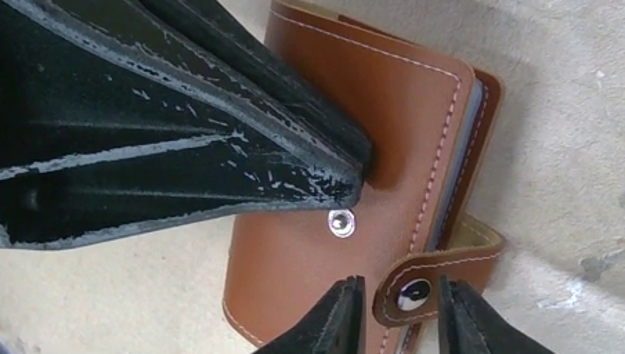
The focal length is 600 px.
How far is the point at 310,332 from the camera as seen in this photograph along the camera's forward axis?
9.8 cm

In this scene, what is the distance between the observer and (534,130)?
6.08 inches

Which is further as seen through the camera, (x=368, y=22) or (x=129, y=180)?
(x=368, y=22)

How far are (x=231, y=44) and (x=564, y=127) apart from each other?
86 millimetres

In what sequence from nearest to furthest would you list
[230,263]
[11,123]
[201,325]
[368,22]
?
[11,123]
[368,22]
[230,263]
[201,325]

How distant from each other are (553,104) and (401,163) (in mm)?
43

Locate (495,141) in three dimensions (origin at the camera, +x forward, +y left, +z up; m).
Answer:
(0.163, -0.051, 0.010)

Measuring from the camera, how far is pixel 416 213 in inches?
6.04

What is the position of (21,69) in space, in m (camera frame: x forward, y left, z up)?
(0.126, 0.056, 0.021)

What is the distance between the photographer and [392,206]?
0.517 ft

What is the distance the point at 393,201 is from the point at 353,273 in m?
0.026

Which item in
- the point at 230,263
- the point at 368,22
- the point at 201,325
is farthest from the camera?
the point at 201,325

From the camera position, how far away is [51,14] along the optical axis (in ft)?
0.347

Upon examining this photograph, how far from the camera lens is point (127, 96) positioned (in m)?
0.130

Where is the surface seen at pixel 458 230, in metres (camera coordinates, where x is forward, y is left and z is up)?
(0.171, -0.043, -0.016)

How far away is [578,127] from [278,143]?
7.7 cm

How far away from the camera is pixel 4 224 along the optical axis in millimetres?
139

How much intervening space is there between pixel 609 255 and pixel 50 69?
0.450ft

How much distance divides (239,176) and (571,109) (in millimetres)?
85

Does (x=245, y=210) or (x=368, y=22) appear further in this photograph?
(x=368, y=22)

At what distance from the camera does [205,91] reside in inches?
4.88

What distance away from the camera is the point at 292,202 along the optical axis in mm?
150

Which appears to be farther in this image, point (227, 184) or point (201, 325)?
point (201, 325)
